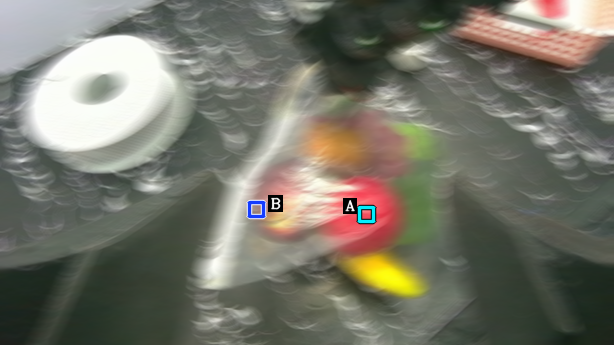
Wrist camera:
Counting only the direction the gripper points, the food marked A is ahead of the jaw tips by 81 mm.
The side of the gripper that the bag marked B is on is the left.
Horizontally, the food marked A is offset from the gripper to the right.
